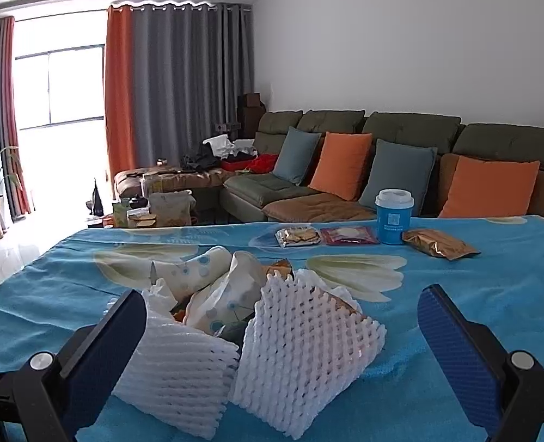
Distance of the surface at (492, 108) from the lens? approx. 1.42 m
The surface at (7, 189) closer than 6 m to the lens? Return a boolean. true
Give the 3D distance separating the surface at (452, 169) and the surface at (208, 87). approx. 3.10 m
